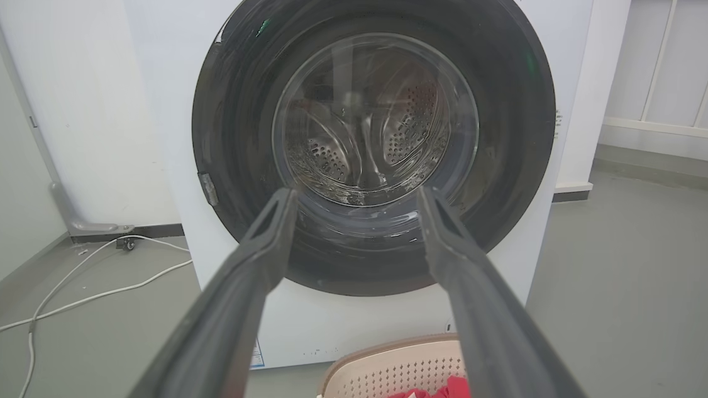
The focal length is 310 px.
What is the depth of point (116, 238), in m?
1.088
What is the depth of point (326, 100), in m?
0.457
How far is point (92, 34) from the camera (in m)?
0.844
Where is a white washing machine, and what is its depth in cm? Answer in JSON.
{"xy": [358, 78], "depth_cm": 44.3}
